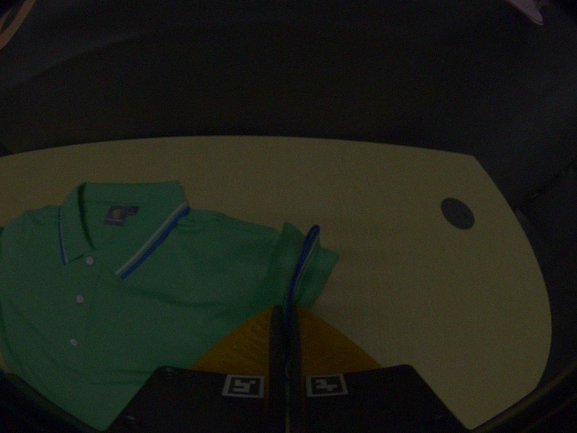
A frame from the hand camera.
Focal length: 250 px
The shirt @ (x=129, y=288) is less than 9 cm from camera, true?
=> no
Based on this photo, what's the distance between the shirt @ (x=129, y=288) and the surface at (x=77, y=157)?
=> The Euclidean distance from the shirt @ (x=129, y=288) to the surface at (x=77, y=157) measures 29.8 cm.
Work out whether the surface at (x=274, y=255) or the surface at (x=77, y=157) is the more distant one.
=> When the surface at (x=274, y=255) and the surface at (x=77, y=157) are compared by camera distance, the farther is the surface at (x=77, y=157).
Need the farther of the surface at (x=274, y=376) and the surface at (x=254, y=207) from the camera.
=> For the surface at (x=274, y=376) versus the surface at (x=254, y=207), the deeper object is the surface at (x=254, y=207).
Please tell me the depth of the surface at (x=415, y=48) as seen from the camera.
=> The estimated depth of the surface at (x=415, y=48) from the camera is 20.0 cm.
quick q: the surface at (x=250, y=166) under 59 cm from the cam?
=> yes
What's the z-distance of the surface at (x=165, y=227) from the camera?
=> The z-distance from the camera to the surface at (x=165, y=227) is 21.7 cm.
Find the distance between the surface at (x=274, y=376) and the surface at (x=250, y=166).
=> The surface at (x=274, y=376) and the surface at (x=250, y=166) are 26.2 cm apart.
